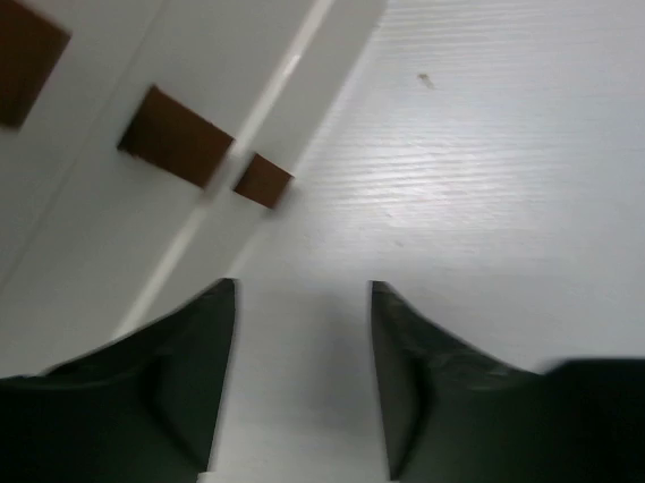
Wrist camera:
Q1. How far apart are the point at column 344, row 220 and the point at column 334, row 374 in real space, point to point, in inches? Roughly is fine.
A1. 3 inches

Q2. How far apart are the point at column 539, row 11 and the point at column 597, row 150 in real space, point to point?
[A] 7 inches
[B] 3 inches
A2. [B] 3 inches

Q3. How far apart are the point at column 597, row 312 and the point at column 347, row 168 in real space, point to point?
[A] 53 inches
[B] 6 inches
[C] 12 inches
[D] 26 inches
A3. [B] 6 inches

